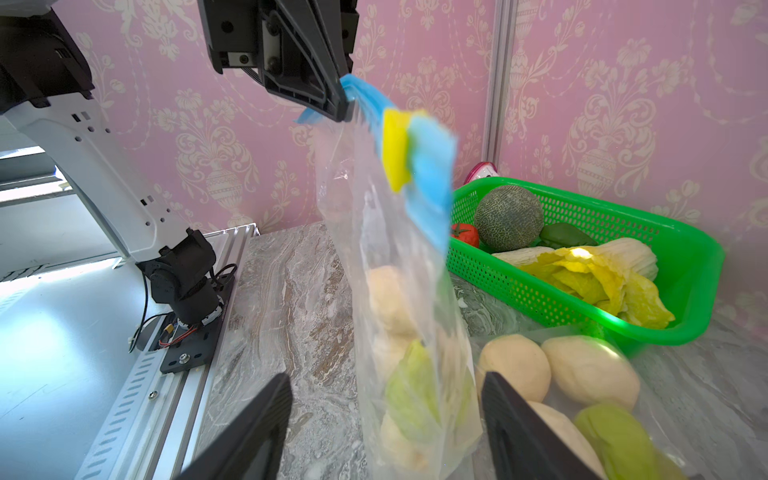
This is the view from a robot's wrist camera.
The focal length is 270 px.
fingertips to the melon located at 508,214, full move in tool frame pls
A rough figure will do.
Measured from the fingertips in the gripper's frame, the melon located at 508,214 lies 0.21 metres to the right, 0.09 metres down and 0.37 metres forward.
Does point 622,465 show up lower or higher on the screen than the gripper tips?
Point 622,465 is lower in the camera image.
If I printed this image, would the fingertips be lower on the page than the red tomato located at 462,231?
Yes.
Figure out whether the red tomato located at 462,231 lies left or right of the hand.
It's right for the red tomato located at 462,231.
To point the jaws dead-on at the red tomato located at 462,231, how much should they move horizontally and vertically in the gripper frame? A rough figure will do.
Shift 0.14 metres to the right and 0.13 metres down.
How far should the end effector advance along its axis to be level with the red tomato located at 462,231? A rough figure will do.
Around 0.39 metres to go.
